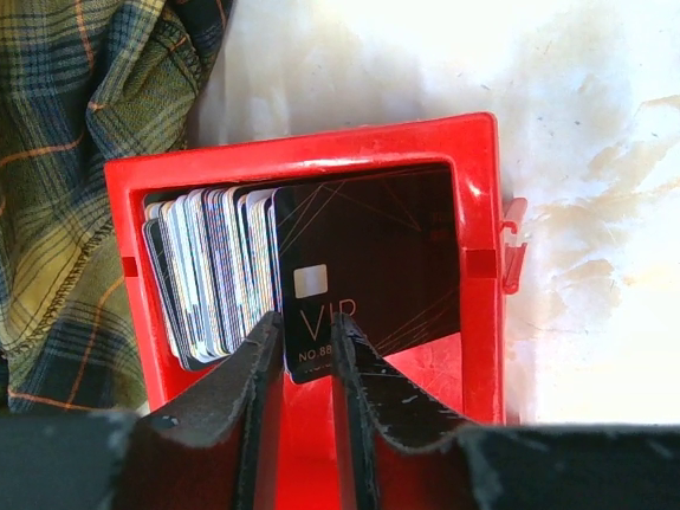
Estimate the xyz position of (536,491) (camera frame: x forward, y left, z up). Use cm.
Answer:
(3.6, -1.3, -1.6)

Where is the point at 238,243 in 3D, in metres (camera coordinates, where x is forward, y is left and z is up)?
(0.142, 0.029, 0.003)

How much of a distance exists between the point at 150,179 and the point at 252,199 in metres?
0.039

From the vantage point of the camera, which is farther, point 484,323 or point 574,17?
point 574,17

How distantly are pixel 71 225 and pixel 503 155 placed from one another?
17.8 centimetres

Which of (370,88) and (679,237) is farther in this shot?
(370,88)

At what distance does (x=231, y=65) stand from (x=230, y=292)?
0.120m

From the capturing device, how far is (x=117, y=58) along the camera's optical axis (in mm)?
174

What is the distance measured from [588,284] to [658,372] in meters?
0.039

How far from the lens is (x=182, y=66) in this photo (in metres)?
0.199

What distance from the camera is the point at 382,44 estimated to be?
0.646ft

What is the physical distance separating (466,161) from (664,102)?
9.3 cm

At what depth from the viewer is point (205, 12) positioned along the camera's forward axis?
199 millimetres

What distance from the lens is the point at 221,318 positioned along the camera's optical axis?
15.2 cm

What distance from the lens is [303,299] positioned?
0.138 meters

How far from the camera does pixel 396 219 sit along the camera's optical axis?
0.150m

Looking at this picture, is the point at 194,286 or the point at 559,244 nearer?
the point at 194,286

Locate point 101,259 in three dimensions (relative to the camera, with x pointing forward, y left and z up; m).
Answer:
(0.230, 0.111, -0.002)

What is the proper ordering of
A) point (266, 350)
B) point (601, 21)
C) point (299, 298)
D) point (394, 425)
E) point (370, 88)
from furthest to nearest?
point (370, 88)
point (601, 21)
point (299, 298)
point (266, 350)
point (394, 425)

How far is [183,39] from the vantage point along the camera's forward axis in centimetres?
19.5

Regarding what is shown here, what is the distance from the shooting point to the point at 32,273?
20.0 cm

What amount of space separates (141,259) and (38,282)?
73 mm

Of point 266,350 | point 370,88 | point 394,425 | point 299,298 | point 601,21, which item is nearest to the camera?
point 394,425
